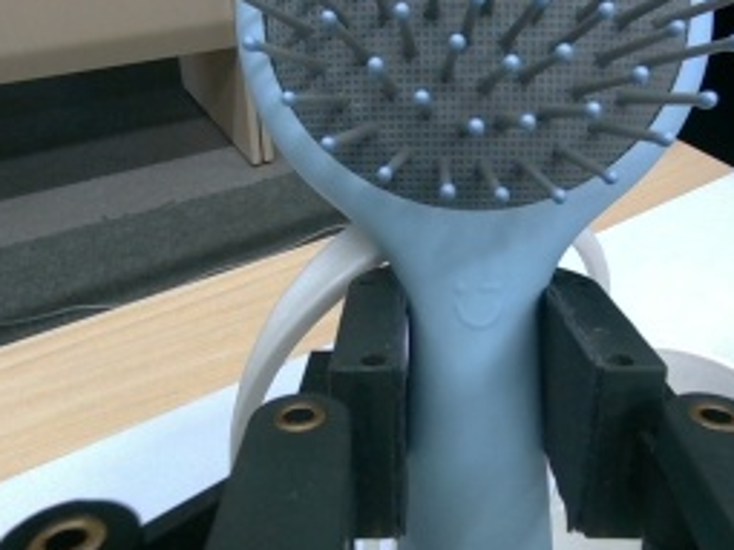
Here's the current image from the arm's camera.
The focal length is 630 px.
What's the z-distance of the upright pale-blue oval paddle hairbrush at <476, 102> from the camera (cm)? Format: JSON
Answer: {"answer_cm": 8.5}
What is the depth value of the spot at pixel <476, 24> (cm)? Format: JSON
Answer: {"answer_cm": 8.2}
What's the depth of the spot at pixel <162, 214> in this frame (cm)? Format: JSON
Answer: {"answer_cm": 159.2}
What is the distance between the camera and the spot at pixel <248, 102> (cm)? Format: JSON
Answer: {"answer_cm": 167.3}
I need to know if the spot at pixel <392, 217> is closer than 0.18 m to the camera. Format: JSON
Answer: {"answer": true}
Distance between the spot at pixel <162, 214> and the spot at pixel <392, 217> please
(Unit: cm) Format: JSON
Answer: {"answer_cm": 159.1}
